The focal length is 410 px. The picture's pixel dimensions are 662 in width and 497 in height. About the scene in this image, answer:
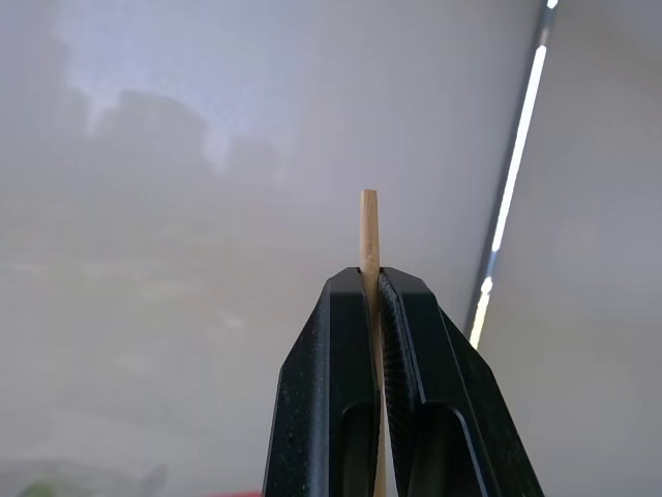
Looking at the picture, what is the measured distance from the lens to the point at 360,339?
0.221 ft

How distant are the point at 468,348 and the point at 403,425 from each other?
17mm

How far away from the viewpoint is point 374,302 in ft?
0.30

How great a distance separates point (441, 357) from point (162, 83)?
0.52 meters

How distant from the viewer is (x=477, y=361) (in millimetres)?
67

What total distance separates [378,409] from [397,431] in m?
0.01

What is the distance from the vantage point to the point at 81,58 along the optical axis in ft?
1.50

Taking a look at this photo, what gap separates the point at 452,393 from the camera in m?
0.06

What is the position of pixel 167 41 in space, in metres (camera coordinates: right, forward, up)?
(-0.190, 0.479, 0.248)

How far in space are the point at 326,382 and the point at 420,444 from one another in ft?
0.06

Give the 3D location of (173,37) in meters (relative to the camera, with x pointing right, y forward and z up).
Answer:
(-0.183, 0.480, 0.253)

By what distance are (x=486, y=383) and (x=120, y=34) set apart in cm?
55.0

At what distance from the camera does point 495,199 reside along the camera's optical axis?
29.59 inches

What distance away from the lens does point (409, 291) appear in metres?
0.08

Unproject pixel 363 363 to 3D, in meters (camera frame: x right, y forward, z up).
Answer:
(0.006, 0.064, -0.018)

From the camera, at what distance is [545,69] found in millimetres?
731

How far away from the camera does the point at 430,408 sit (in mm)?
60
